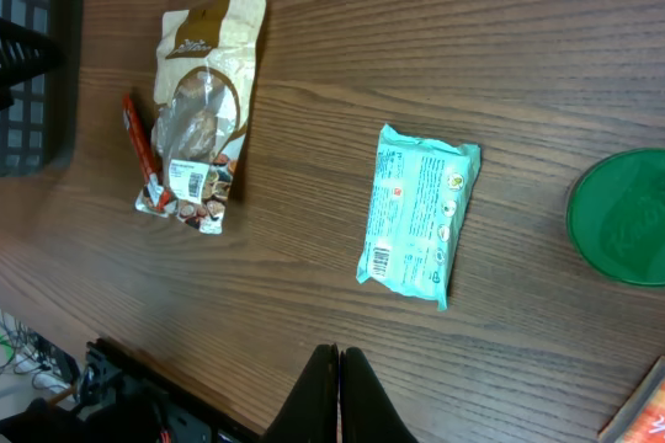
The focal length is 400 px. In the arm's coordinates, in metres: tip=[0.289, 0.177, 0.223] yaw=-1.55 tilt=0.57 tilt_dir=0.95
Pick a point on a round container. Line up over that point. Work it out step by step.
Round container: at (654, 207)
Going straight down, the gripper lands at: (485, 241)
Offset right in the image: about 0.085 m
Offset up in the image: about 0.033 m
Image right, in the arm's axes = (cos(yaw), sin(yaw)) = (cos(-1.55), sin(-1.55)) = (0.021, -1.000)
Image up, in the arm's axes = (-sin(yaw), cos(yaw)) = (1.000, 0.021)
Move = offset right * image right + offset up * image up = 0.085 * (0.021, -1.000) + 0.033 * (1.000, 0.021) = (0.035, -0.084) m
New position = tip + move = (0.289, 0.177) + (0.035, -0.084) = (0.324, 0.093) m
Distance to move = sqrt(0.035^2 + (-0.084)^2) = 0.091 m
Lined up to begin with (within 0.02 m)? 0.091 >= 0.02, so no
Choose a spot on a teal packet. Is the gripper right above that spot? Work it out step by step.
Teal packet: at (426, 170)
Going straight down, the gripper lands at: (485, 241)
Offset right in the image: about -0.039 m
Offset up in the image: about 0.052 m
Image right, in the arm's axes = (cos(yaw), sin(yaw)) = (cos(-1.55), sin(-1.55)) = (0.021, -1.000)
Image up, in the arm's axes = (-sin(yaw), cos(yaw)) = (1.000, 0.021)
Move = offset right * image right + offset up * image up = -0.039 * (0.021, -1.000) + 0.052 * (1.000, 0.021) = (0.051, 0.040) m
New position = tip + move = (0.289, 0.177) + (0.051, 0.040) = (0.340, 0.217) m
Distance to move = sqrt(0.051^2 + 0.040^2) = 0.065 m
Lined up (within 0.02 m)? 0.065 >= 0.02, so no
